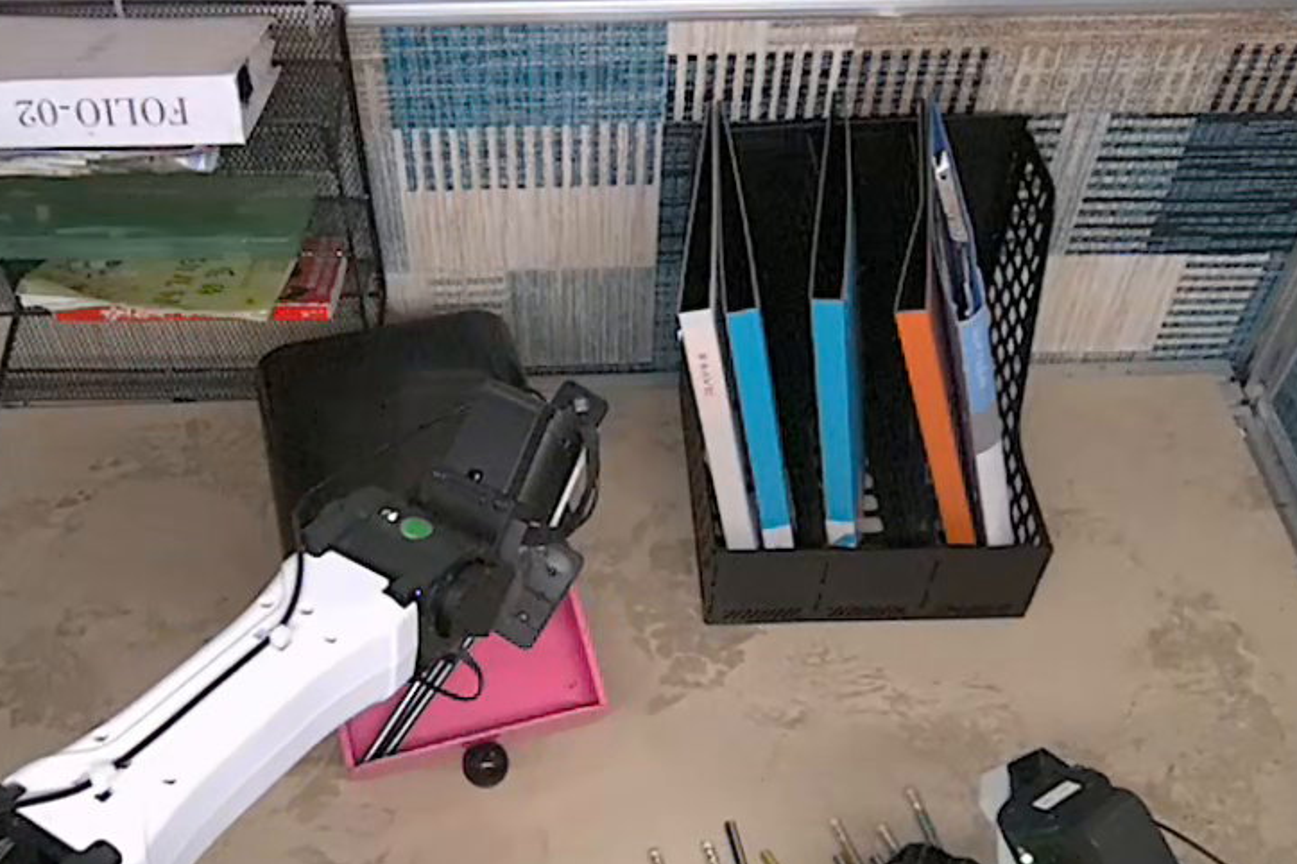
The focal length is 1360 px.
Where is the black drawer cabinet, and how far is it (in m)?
(334, 441), 0.975 m
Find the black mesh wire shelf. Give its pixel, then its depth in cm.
(45, 275), 101.6 cm
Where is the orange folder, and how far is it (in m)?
(916, 328), 0.872 m
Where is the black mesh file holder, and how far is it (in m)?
(1004, 160), 1.052 m
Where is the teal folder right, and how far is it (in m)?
(837, 314), 0.853 m
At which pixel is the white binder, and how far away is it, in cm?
(710, 377), 88.2 cm
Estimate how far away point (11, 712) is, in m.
1.02
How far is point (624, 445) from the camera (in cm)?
119.3
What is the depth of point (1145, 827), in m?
0.63
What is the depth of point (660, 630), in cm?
106.7
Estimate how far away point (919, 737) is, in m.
1.00
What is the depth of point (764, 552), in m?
1.01
